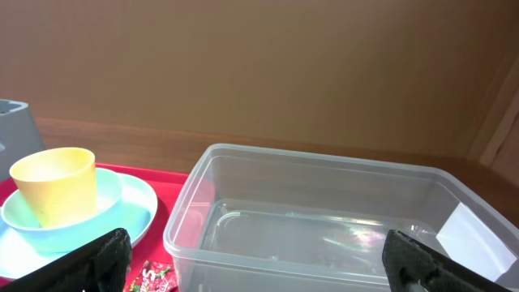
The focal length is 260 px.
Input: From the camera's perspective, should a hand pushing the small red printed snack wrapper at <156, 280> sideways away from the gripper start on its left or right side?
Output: Right
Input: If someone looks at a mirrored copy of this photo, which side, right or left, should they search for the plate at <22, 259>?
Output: Right
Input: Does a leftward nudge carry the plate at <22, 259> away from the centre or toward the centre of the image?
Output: Away from the centre
